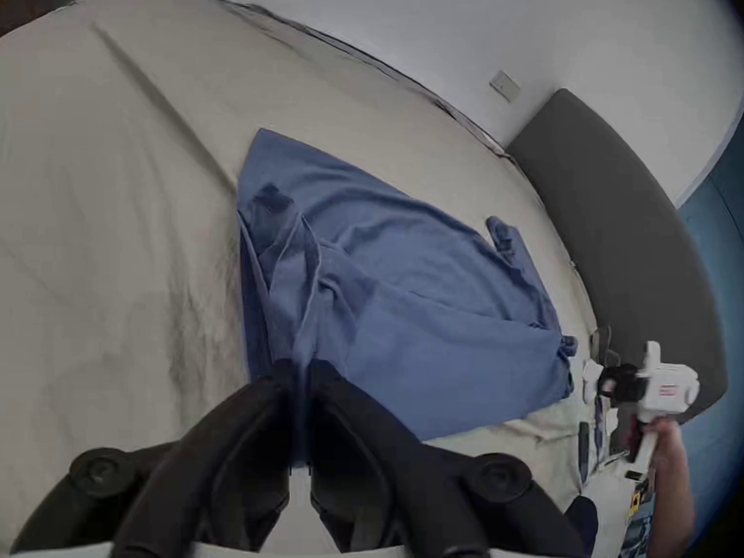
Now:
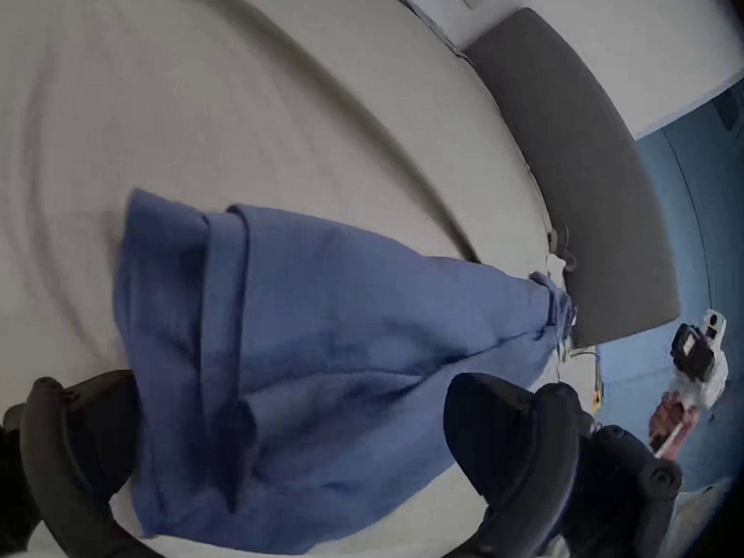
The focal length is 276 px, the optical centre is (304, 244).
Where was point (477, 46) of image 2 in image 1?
[519, 141]
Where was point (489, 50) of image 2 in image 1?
[530, 144]
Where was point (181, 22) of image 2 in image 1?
[196, 198]
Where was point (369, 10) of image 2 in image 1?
[390, 138]
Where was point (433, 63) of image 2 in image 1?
[457, 181]
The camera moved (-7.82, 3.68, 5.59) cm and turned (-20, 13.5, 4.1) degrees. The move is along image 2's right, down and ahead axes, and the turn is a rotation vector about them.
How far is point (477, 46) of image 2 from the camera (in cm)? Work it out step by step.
In image 1: (519, 141)
Lens distortion: too large to triangulate
Depth by eye: about 99.7 cm
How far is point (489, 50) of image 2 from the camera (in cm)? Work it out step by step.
In image 1: (530, 144)
Lens distortion: too large to triangulate
Depth by eye: about 94.3 cm
